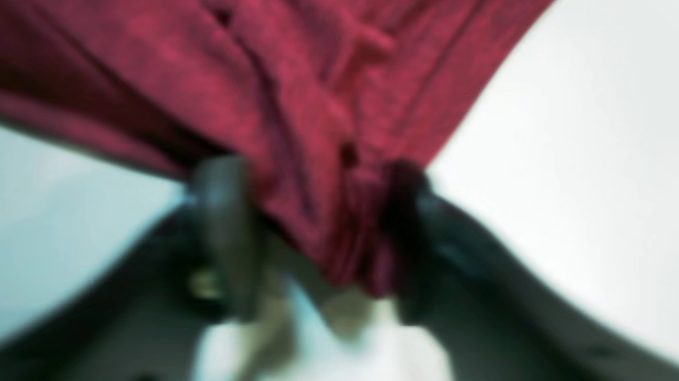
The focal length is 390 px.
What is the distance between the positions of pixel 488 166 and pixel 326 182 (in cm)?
5.1

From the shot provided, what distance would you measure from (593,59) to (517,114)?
0.096ft

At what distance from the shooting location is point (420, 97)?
0.113 meters

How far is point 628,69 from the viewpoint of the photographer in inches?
4.96

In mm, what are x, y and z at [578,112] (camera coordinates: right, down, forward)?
(72, -23, 124)

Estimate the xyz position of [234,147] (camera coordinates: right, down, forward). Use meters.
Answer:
(-0.028, -0.011, 0.104)

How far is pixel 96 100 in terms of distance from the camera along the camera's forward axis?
102 mm

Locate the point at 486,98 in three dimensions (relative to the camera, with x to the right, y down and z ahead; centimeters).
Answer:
(4.3, -2.7, 11.9)

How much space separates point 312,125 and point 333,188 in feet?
0.056

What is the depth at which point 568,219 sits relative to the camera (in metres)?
0.123

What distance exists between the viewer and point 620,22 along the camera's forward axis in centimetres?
12.6

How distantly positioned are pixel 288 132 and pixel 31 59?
68 mm

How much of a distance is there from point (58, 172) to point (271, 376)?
0.280 feet

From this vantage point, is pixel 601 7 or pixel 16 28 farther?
pixel 601 7

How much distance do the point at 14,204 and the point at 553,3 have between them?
0.551 feet

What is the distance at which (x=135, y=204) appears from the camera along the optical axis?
0.357 ft

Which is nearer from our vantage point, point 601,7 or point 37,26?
point 37,26

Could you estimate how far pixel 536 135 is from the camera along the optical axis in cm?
12.2

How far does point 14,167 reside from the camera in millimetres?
108

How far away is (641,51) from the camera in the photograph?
0.415ft
